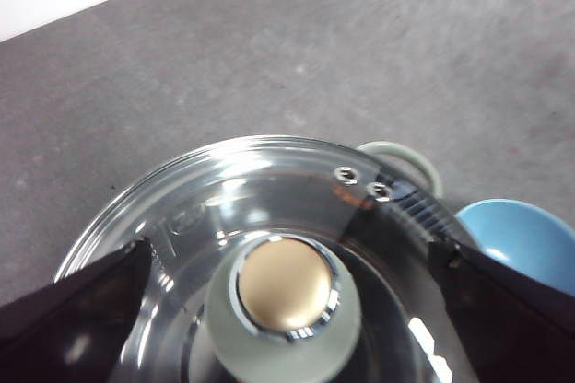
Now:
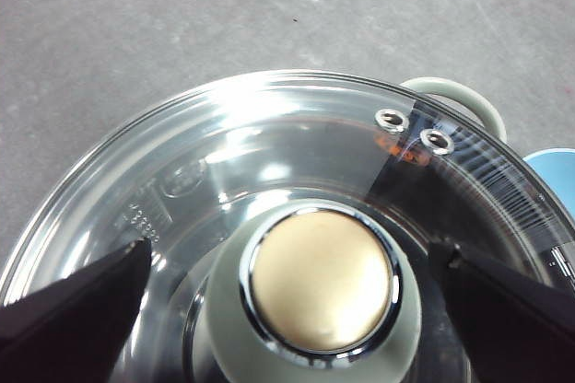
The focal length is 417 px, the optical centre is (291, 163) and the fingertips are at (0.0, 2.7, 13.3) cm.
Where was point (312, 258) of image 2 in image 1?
[279, 270]
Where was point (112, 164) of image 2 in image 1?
[134, 206]
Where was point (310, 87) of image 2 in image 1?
[287, 148]
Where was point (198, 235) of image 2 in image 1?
[196, 266]
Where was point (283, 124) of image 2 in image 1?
[266, 177]
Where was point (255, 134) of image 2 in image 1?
[245, 184]
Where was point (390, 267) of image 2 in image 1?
[332, 277]
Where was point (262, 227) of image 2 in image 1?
[246, 250]
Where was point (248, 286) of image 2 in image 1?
[235, 288]
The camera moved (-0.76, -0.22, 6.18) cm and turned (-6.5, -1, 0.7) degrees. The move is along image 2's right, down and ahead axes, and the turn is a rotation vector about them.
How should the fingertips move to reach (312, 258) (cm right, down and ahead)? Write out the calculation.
Match in image 1: (279, 270)
Lens distortion: small
Without the rotation = (279, 270) rotated by (6.5, 1, -0.7) degrees = (287, 221)
Disparity in y = 221 - 258 = -37 px
Pixels from centre = 221 - 163 = 58 px
Depth = (focal length · move down - pixels from centre · move ahead) / disparity = (417 · (-0.22) - 58 · 6.18) / (-37) = (-91.74 - 358.44) / (-37) = -450.18 / (-37) = 12.2 cm
Right of the camera = (x - centre x) · depth / focal length = (312 - 291) · 12.2 / 417 = 0.6 cm
Down from the camera = (y - centre y) · depth / focal length = (258 - 163) · 12.2 / 417 = 2.8 cm
Offset = (right, down, depth) - fingertips = (0.6, 2.8, 12.2) - (0.0, 2.7, 13.3) = (0.6, 0.1, -1.1) cm
Would the fingertips close on that exact spot? yes
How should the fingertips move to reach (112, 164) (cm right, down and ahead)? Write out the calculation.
Match in image 1: (134, 206)
Lens distortion: small
Without the rotation = (134, 206) rotated by (6.5, 1, -0.7) degrees = (143, 160)
Disparity in x = 143 - 112 = 31 px
Pixels from centre = 143 - 291 = -148 px
Depth = (focal length · move right - pixels from centre · move ahead) / disparity = (417 · (-0.76) - (-148) · 6.18) / 31 = (-316.92 - (-914.64)) / 31 = 597.72 / 31 = 19.3 cm
Right of the camera = (x - centre x) · depth / focal length = (112 - 291) · 19.3 / 417 = -8.3 cm
Down from the camera = (y - centre y) · depth / focal length = (164 - 163) · 19.3 / 417 = 0.0 cm
Offset = (right, down, depth) - fingertips = (-8.3, 0.0, 19.3) - (0.0, 2.7, 13.3) = (-8.3, -2.7, 6.0) cm
Would the fingertips close on that exact spot? no
